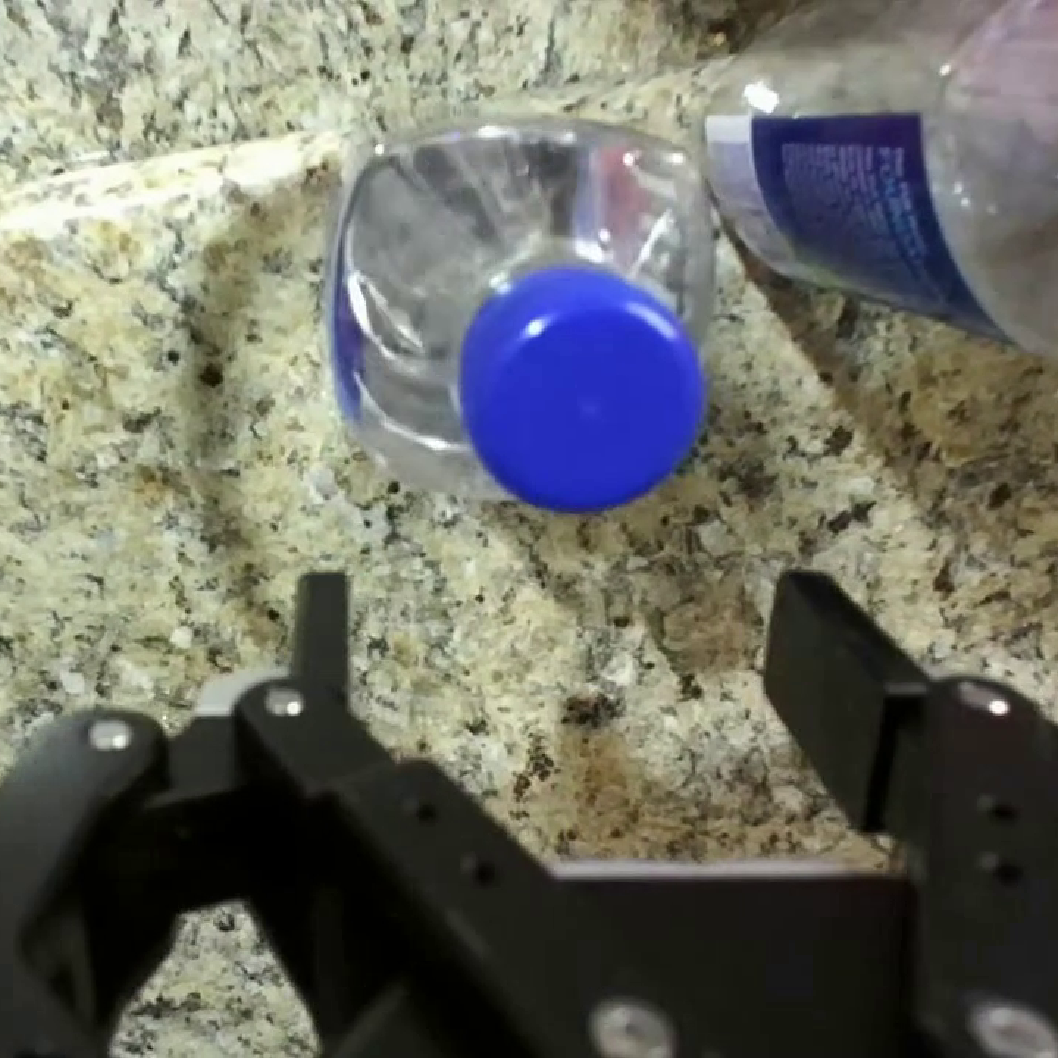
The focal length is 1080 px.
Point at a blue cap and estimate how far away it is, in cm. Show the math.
Pixel: (584, 376)
Endpoints: (462, 390), (704, 390)
Span in the image = 704 - 462 = 242 px
Actual span ≈ 2.9 cm
Distance = focal length · actual span / span in the image = 1080 · 2.9 / 242 = 12.9 cm
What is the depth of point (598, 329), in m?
0.13
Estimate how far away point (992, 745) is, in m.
0.11
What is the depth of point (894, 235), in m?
0.20
